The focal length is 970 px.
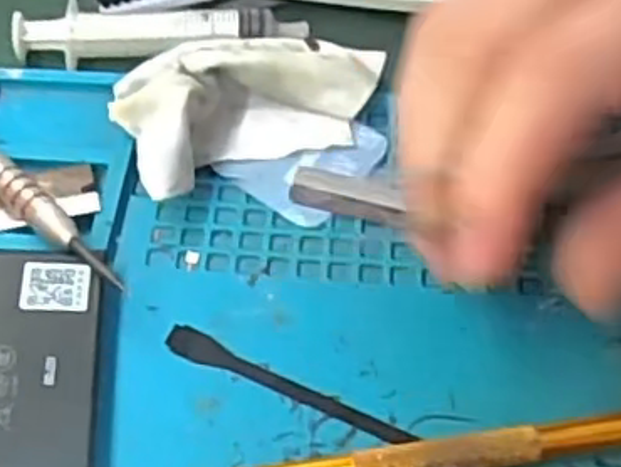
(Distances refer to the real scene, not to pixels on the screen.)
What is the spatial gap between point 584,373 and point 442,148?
7.1cm

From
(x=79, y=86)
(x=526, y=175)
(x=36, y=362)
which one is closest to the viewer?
(x=526, y=175)

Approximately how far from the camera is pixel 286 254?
0.839 ft

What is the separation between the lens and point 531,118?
0.19 meters

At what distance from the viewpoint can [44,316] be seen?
0.755 ft

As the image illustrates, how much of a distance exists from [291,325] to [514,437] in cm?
5.9

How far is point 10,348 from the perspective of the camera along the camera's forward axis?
0.22m

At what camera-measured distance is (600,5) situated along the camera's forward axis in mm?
196

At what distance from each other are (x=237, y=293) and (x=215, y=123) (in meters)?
0.06

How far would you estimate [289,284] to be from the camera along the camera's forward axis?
9.83 inches

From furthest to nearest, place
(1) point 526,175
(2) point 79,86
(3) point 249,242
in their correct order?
(2) point 79,86 > (3) point 249,242 > (1) point 526,175

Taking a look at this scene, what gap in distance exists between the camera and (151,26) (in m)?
0.30

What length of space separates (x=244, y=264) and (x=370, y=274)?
3.3 centimetres

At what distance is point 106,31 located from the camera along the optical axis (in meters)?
0.30

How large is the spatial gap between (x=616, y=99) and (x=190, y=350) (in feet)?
0.36

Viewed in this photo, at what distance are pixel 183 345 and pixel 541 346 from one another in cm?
8.6

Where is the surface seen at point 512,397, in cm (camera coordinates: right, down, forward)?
(4.7, 3.8, 23.1)

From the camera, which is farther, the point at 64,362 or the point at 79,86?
the point at 79,86

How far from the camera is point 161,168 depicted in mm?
254

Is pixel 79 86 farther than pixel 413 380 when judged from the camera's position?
Yes

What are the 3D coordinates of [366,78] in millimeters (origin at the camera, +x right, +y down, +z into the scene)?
(16, -45, 285)

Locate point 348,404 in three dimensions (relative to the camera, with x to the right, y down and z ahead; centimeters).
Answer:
(0.9, 4.0, 22.9)
